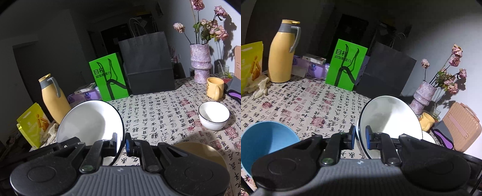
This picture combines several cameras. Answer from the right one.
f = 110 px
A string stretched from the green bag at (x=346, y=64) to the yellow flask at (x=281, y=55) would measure 14.7 inches.
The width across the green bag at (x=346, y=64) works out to 7.1 inches.
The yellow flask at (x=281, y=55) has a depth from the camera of 16.2 inches.
